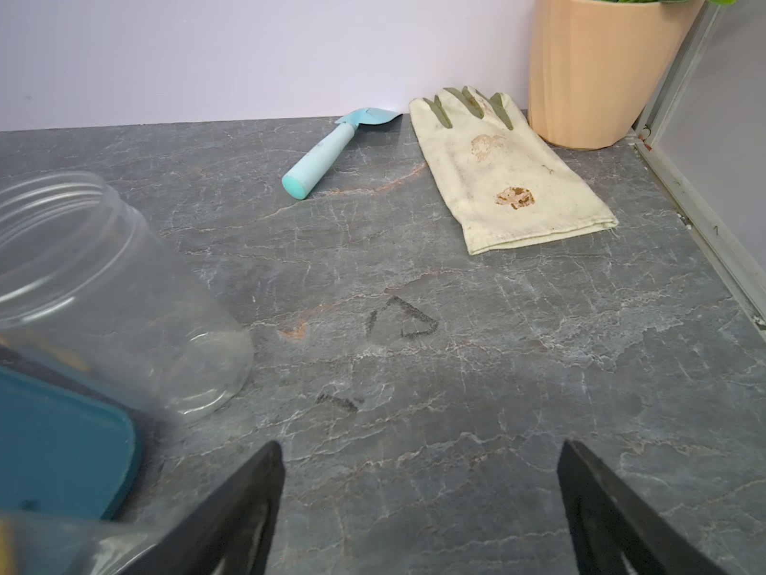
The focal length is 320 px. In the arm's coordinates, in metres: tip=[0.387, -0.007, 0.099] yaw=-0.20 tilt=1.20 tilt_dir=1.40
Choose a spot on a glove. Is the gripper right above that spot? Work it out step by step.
Glove: at (517, 200)
Where the gripper would land: (433, 517)
Offset right in the picture ≈ 0.082 m
Offset up in the picture ≈ 0.223 m
Picture right, in the arm's axes = (cos(yaw), sin(yaw)) = (cos(-0.20), sin(-0.20)) = (0.980, -0.199)
Picture up, in the arm's axes = (-sin(yaw), cos(yaw)) = (0.199, 0.980)
Move = offset right × picture right + offset up × picture up = 0.082 × (0.980, -0.199) + 0.223 × (0.199, 0.980) = (0.125, 0.202) m
Target = tip + move = (0.387, -0.007) + (0.125, 0.202) = (0.512, 0.195) m
Distance to move = √(0.125² + 0.202²) = 0.238 m
Lined up (within 0.02 m)? 0.238 ≥ 0.02, so no
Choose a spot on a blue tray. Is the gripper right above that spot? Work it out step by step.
Blue tray: at (48, 448)
Where the gripper would land: (433, 517)
Offset right in the picture ≈ -0.222 m
Offset up in the picture ≈ 0.029 m
Picture right, in the arm's axes = (cos(yaw), sin(yaw)) = (cos(-0.20), sin(-0.20)) = (0.980, -0.199)
Picture up, in the arm's axes = (-sin(yaw), cos(yaw)) = (0.199, 0.980)
Move = offset right × picture right + offset up × picture up = -0.222 × (0.980, -0.199) + 0.029 × (0.199, 0.980) = (-0.212, 0.073) m
Target = tip + move = (0.387, -0.007) + (-0.212, 0.073) = (0.175, 0.066) m
Distance to move = √((-0.212)² + 0.073²) = 0.224 m
Lined up (within 0.02 m)? 0.224 ≥ 0.02, so no
